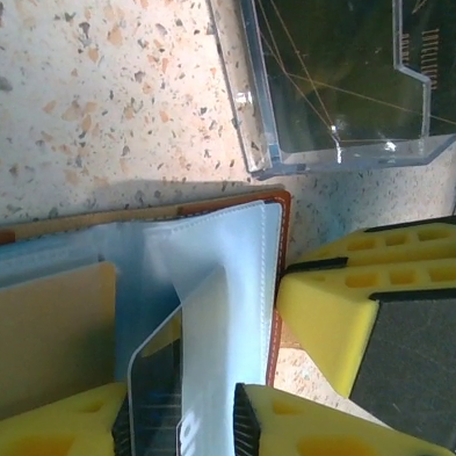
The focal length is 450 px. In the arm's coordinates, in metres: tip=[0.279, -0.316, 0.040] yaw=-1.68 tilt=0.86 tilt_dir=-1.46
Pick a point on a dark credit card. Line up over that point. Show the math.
Dark credit card: pixel (158, 427)
Where the gripper would land: (160, 390)
Gap right in the picture ≈ -0.001 m
Gap up in the picture ≈ -0.009 m
Picture right, in the arm's axes = (cos(yaw), sin(yaw)) = (cos(-1.68), sin(-1.68)) = (-0.109, -0.994)
Picture up, in the arm's axes = (-sin(yaw), cos(yaw)) = (0.994, -0.109)
Move = gap right * picture right + gap up * picture up = -0.001 * (-0.109, -0.994) + (-0.009) * (0.994, -0.109) = (-0.009, 0.002) m
New position = tip + move = (0.279, -0.316) + (-0.009, 0.002) = (0.270, -0.314) m
Distance to move = sqrt((-0.009)^2 + 0.002^2) = 0.009 m
Lined up before moving (within 0.02 m)? 0.009 < 0.02, so yes
